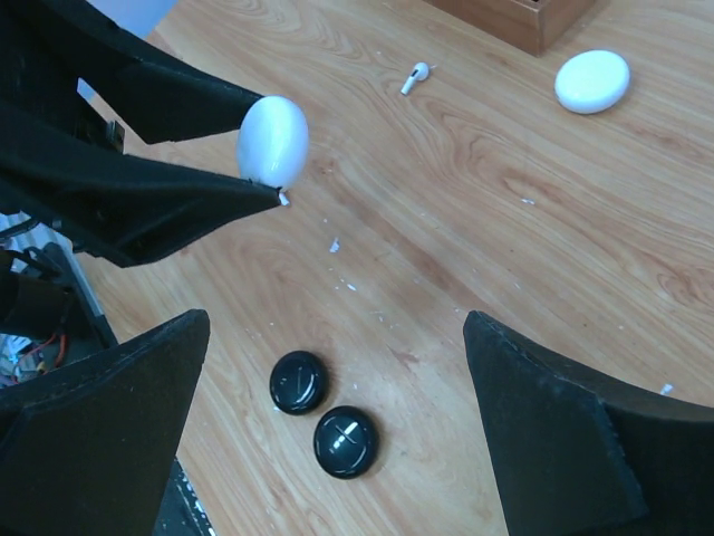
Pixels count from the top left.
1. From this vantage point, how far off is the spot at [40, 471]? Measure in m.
0.071
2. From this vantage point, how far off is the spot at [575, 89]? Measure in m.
0.321
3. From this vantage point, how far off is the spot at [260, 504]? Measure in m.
0.329
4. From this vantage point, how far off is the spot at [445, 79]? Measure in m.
0.390
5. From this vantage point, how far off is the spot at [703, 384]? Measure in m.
0.251
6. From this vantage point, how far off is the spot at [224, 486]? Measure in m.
0.346
